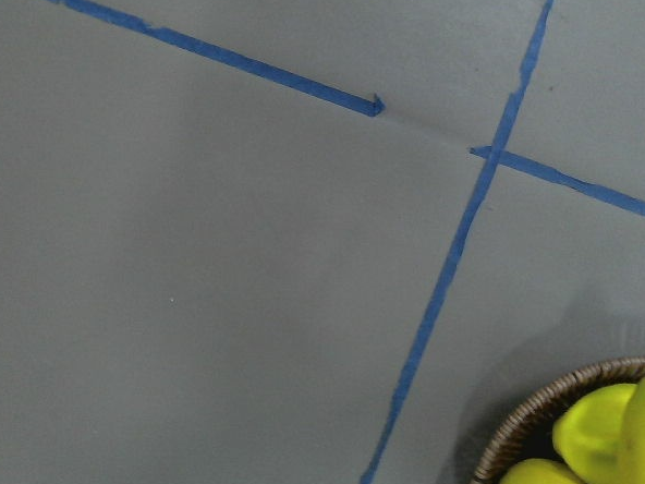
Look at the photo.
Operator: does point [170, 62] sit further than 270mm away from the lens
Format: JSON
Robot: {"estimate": true}
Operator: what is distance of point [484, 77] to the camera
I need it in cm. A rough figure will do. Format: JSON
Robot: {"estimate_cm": 36}
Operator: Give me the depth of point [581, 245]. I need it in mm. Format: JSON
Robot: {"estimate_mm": 366}
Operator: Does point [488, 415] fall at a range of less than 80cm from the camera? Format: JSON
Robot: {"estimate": true}
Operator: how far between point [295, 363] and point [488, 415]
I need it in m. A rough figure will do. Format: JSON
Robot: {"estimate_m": 0.15}
